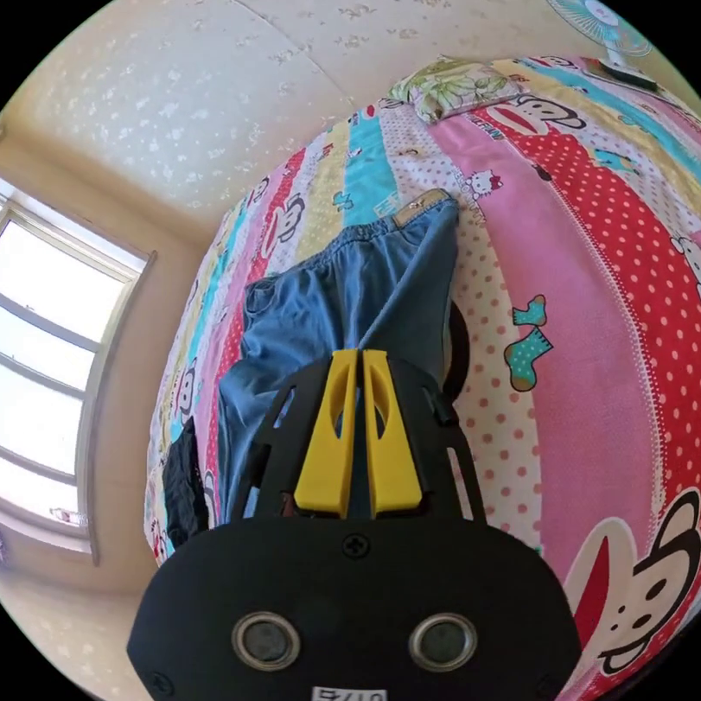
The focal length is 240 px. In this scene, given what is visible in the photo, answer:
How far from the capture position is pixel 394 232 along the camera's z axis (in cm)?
33.4

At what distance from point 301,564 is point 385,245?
361 mm

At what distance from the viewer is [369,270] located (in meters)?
0.325

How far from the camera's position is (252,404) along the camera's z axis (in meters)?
0.352

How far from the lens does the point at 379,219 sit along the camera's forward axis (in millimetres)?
370

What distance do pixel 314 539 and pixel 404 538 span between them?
2.1 centimetres

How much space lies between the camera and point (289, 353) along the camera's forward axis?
0.369 meters

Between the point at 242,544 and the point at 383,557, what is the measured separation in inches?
1.27

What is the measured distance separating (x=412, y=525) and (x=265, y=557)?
0.035 m

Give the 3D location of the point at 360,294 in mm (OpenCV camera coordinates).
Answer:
(13, -73, 310)

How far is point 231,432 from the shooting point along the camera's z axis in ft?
1.276

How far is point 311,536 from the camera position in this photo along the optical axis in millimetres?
45

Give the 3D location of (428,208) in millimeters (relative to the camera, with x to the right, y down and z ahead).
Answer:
(112, -208, 310)

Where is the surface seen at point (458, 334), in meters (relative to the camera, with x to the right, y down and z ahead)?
(0.112, -0.017, 0.236)

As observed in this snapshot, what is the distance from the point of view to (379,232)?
352 millimetres

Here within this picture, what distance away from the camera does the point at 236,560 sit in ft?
0.124
